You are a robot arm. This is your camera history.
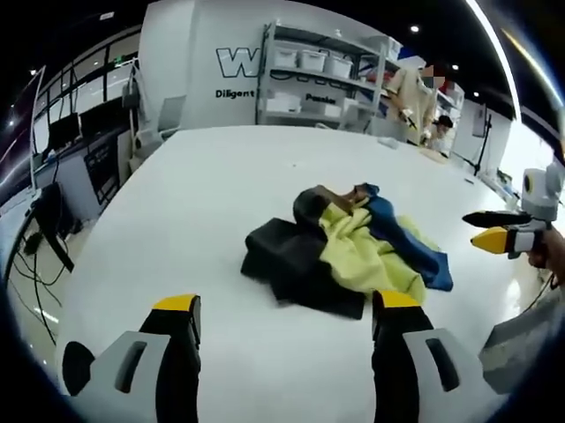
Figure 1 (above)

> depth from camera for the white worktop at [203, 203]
329 mm
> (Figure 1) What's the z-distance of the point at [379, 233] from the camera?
284 mm
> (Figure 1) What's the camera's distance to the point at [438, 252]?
268 mm
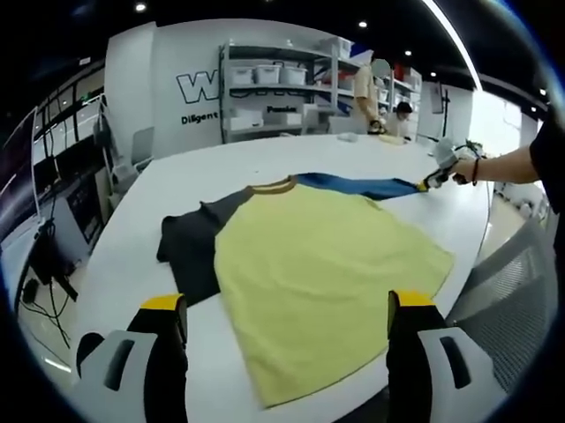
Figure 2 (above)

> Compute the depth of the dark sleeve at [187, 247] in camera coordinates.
273 mm
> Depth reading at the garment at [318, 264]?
256 mm
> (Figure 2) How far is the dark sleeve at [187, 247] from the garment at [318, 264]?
210 mm
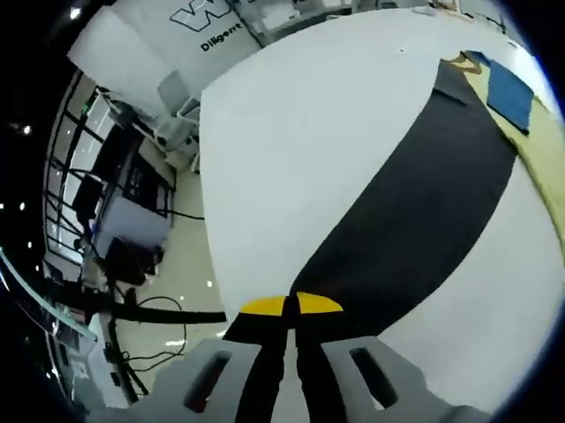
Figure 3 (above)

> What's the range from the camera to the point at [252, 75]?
433 mm
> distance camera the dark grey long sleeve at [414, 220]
127 mm
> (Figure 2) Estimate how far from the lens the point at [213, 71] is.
1916 mm
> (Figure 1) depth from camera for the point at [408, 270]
193 mm
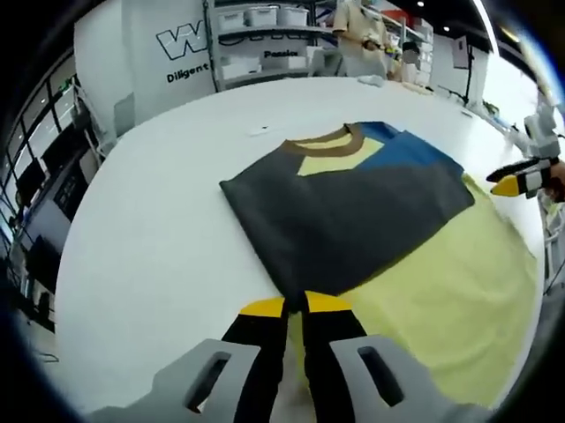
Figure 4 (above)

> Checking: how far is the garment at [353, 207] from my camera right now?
167 mm
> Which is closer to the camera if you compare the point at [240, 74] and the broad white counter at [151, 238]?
the broad white counter at [151, 238]
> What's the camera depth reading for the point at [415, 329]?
91 mm
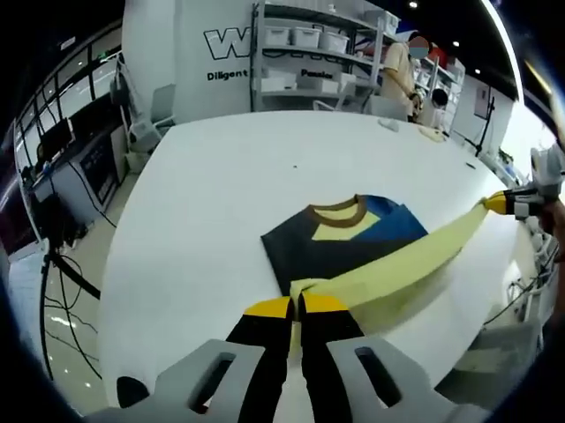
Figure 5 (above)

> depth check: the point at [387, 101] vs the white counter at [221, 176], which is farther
the point at [387, 101]
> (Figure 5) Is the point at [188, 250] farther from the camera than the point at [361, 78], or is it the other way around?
the point at [361, 78]
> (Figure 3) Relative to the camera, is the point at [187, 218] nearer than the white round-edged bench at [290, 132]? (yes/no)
no
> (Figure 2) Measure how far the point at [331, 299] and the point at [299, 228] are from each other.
148 mm
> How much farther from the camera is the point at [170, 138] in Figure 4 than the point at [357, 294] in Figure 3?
233 mm
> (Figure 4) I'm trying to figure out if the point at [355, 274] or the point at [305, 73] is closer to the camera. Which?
the point at [355, 274]
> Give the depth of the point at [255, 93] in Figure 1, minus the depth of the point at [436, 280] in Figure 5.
1930 mm
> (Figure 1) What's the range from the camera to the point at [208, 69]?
1757 mm
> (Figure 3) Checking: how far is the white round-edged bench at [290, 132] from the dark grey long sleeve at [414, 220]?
191 mm
